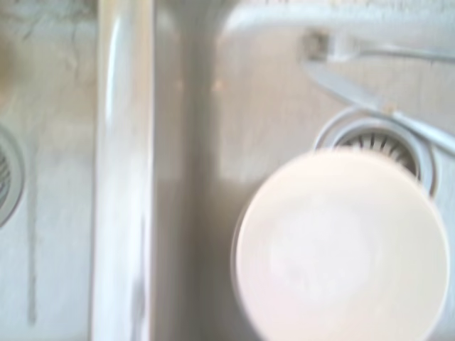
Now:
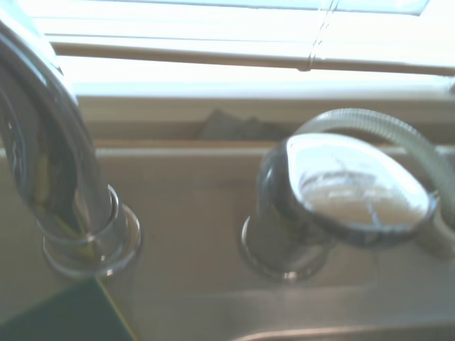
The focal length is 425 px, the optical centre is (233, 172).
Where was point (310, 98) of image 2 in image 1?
out of view
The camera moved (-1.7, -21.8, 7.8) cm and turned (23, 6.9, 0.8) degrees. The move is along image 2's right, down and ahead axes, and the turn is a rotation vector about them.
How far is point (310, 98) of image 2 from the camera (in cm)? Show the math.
In image 1: out of view, so can't triangulate
Depth by eye: about 52.6 cm
